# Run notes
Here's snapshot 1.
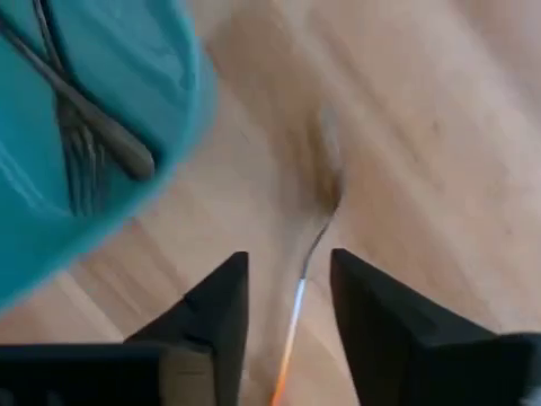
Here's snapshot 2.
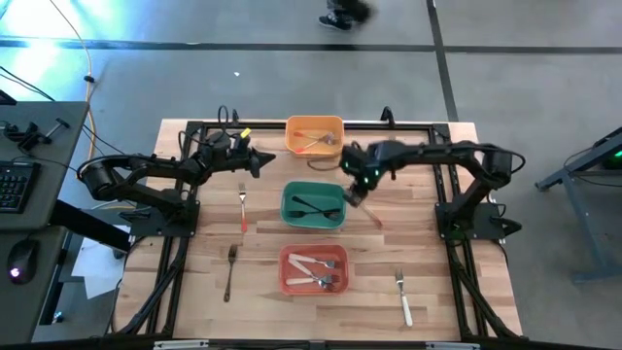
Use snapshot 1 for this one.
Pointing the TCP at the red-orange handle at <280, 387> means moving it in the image down.
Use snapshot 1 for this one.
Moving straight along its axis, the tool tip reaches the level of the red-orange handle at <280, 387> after 55 mm.
